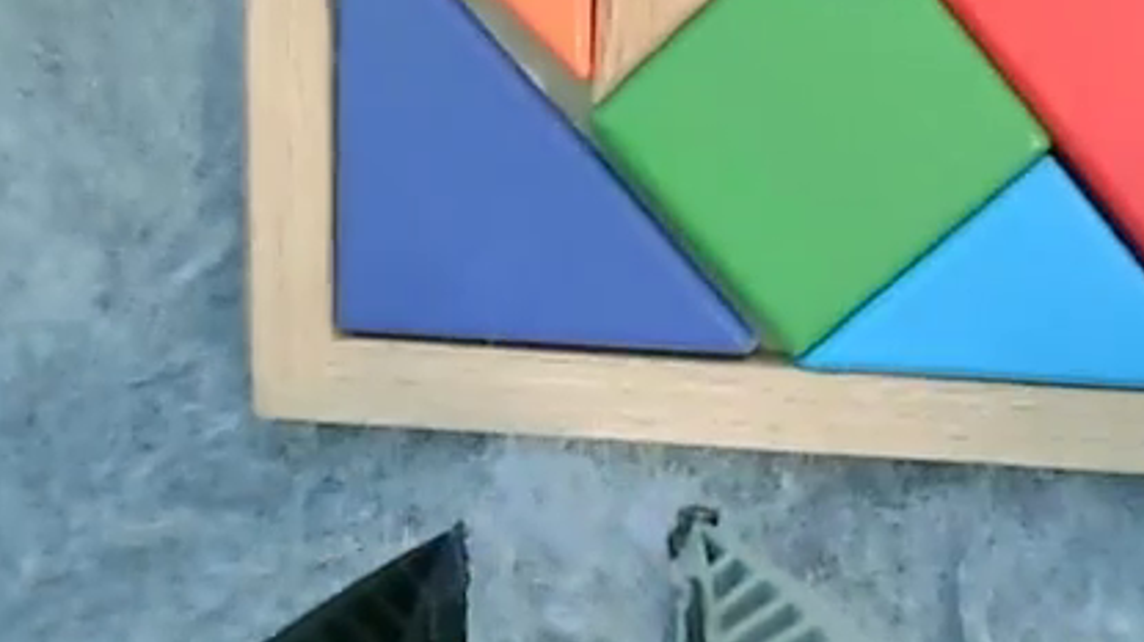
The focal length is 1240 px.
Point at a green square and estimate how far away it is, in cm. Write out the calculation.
Location: (814, 114)
Opposite edges: (681, 234), (949, 12)
Size in the image = √((949 − 681)² + (234 − 12)²) = 348 px
Real size ≈ 3.5 cm
Distance from the camera = focal length × real size ÷ size in the image = 1240 × 3.5 ÷ 348 = 12.5 cm
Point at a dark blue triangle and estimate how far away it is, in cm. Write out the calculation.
Location: (470, 208)
Opposite edges: (333, 287), (555, 105)
Size in the image = √((555 − 333)² + (287 − 105)²) = 287 px
Real size ≈ 3.2 cm
Distance from the camera = focal length × real size ÷ size in the image = 1240 × 3.2 ÷ 287 = 13.8 cm
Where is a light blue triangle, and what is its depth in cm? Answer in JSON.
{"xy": [1024, 298], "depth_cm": 13.5}
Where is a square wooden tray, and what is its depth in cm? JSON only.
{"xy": [764, 406], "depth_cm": 14.1}
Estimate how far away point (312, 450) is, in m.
0.155
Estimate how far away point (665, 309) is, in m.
0.138
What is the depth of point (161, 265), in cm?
15.0
